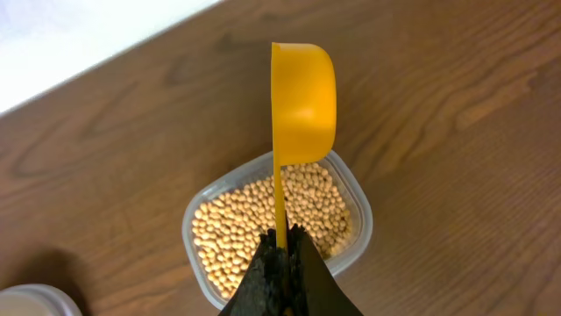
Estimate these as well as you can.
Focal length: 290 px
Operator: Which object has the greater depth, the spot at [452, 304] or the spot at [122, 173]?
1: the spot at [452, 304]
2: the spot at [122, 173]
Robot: 2
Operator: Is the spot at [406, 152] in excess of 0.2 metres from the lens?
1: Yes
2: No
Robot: 1
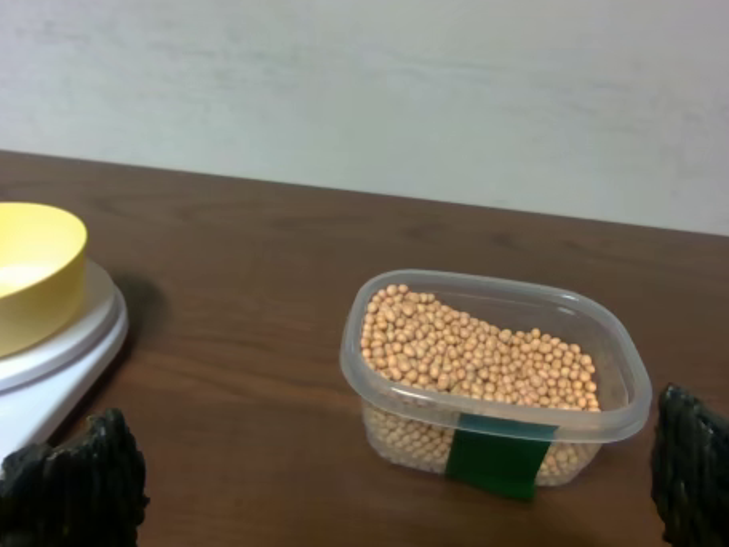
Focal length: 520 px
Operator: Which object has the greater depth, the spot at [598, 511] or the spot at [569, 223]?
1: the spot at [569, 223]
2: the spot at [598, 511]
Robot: 1
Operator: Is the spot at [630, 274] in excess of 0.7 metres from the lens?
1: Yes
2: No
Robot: 2
